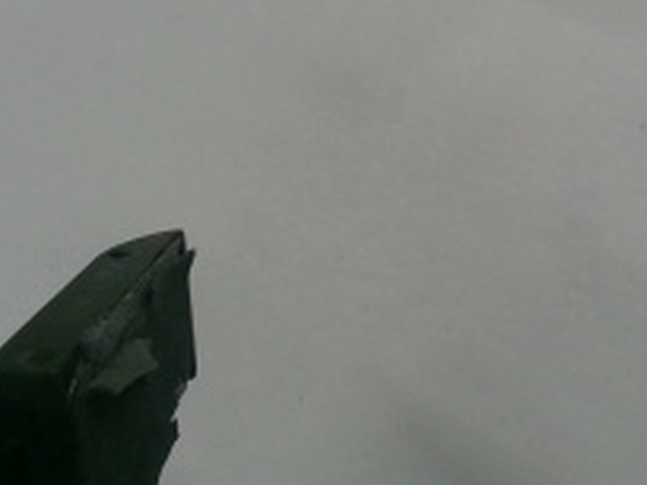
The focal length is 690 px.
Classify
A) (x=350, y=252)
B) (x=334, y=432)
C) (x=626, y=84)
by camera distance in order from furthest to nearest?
(x=626, y=84) > (x=350, y=252) > (x=334, y=432)

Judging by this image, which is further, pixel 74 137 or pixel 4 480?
pixel 74 137

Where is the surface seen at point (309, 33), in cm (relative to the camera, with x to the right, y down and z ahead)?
(-0.4, -6.3, 20.9)

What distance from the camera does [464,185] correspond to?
181 millimetres

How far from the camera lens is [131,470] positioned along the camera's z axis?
0.079 metres

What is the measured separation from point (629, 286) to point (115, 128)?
14.2 centimetres

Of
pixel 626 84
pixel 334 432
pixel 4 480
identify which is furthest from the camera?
pixel 626 84

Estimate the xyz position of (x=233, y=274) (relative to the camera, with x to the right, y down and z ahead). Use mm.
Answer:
(-22, 8, 171)

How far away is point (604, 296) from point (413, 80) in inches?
3.20

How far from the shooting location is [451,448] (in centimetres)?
14.9

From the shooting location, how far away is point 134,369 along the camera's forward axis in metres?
0.078

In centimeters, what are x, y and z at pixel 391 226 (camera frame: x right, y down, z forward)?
(1.8, -0.4, 17.6)

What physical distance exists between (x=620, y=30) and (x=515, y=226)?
8.1cm

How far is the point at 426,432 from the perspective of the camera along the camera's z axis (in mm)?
151

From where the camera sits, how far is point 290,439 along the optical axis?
0.498 feet

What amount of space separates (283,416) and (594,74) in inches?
5.25

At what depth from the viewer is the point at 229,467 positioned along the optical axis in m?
0.149

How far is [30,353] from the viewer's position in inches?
2.76

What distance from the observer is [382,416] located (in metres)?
0.153

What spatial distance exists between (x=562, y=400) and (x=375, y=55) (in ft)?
0.366

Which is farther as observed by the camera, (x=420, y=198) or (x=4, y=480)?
(x=420, y=198)

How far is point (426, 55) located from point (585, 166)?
0.057 metres
